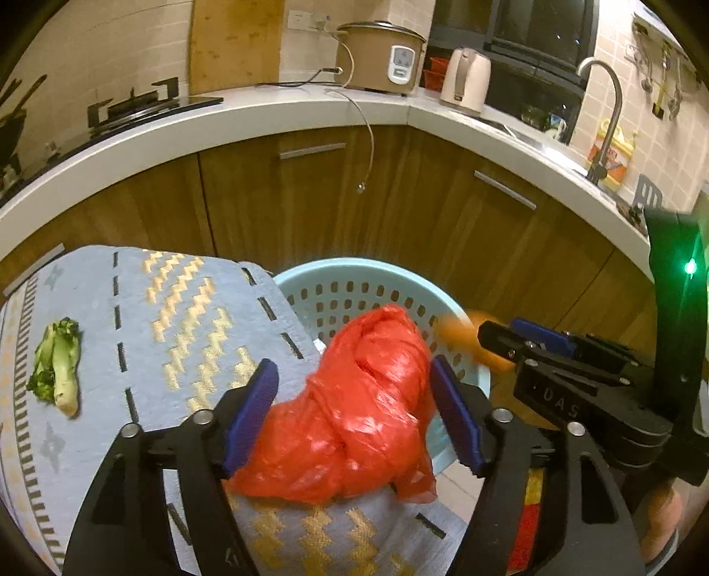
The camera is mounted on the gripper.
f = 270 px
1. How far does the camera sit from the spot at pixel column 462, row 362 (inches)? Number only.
11.2
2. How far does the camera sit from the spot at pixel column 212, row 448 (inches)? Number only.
2.4
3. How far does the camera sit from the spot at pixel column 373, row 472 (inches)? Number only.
3.5
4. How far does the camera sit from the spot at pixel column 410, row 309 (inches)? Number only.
14.0
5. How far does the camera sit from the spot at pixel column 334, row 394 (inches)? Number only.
4.1
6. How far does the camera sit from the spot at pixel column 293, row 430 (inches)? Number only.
3.8
